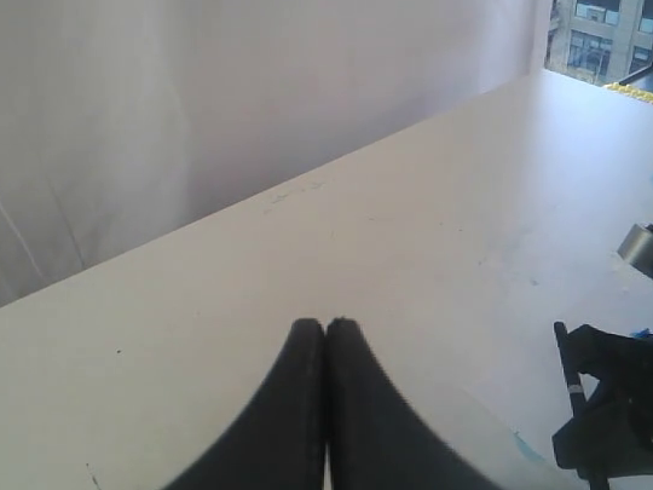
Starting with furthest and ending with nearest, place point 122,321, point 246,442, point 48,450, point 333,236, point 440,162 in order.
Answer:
1. point 440,162
2. point 333,236
3. point 122,321
4. point 48,450
5. point 246,442

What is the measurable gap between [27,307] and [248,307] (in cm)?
21.8

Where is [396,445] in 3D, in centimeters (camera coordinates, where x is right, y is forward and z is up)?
(0.9, 7.6, -2.5)

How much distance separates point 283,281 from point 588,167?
37.9 centimetres

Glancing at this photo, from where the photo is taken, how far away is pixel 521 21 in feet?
2.840

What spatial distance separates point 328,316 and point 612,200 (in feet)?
1.092

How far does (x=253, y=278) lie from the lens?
58.5 centimetres

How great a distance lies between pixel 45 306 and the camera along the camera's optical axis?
579 millimetres

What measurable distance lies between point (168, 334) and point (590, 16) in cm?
240.8

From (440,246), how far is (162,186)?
315mm

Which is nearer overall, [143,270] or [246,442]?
[246,442]

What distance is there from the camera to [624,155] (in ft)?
2.302

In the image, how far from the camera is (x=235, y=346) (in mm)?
520

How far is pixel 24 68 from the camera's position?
52.2cm

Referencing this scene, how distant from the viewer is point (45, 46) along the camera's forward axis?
1.712 ft

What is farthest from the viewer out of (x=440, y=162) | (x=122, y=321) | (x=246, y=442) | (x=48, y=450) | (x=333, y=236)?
(x=440, y=162)

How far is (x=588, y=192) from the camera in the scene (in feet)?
2.133

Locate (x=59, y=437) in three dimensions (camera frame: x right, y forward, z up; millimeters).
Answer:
(-202, 462, -145)

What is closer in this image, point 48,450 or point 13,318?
point 48,450

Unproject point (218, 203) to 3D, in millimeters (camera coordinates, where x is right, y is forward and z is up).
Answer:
(-133, 726, 51)

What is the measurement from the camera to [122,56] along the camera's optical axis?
1.855 feet

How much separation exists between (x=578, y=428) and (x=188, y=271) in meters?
0.390

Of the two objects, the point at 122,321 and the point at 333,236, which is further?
the point at 333,236
